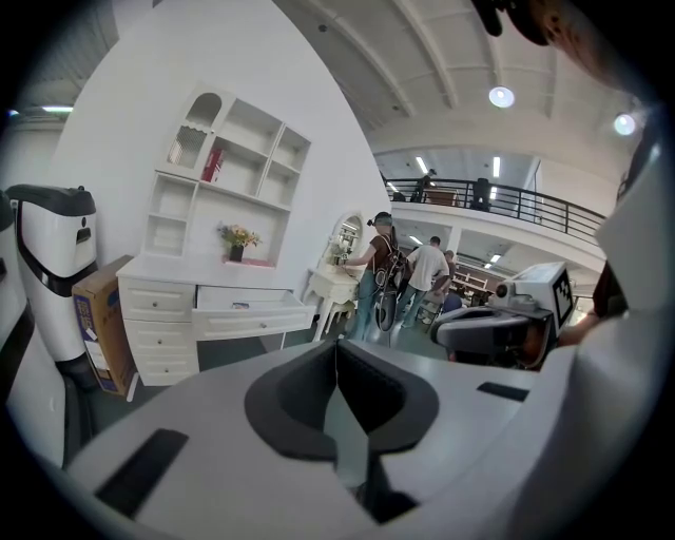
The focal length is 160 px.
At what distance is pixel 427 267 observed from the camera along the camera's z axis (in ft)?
8.576

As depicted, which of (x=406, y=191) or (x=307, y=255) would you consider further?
(x=406, y=191)

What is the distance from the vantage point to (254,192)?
103.5 centimetres

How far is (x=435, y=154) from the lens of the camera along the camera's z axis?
4.159 m

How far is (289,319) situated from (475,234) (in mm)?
4575

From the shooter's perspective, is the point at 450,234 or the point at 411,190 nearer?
the point at 450,234

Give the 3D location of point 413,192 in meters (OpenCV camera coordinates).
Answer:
(2.389, -2.272, 4.315)

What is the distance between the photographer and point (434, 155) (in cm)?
422.6

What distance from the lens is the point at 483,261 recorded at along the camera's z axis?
4.406 metres

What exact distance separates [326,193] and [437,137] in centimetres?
470.4

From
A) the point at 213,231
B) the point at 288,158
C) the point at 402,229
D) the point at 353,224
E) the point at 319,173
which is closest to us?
the point at 213,231

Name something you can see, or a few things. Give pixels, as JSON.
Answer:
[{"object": "desk", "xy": [158, 316]}]

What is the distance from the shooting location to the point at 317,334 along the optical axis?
1.654 meters

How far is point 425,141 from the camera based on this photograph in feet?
12.174

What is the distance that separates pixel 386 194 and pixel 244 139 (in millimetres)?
2195

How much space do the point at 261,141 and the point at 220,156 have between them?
0.429 m

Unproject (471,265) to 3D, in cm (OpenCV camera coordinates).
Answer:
(478.1, -5.1, 458.3)

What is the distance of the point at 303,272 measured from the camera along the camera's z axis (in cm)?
178.7
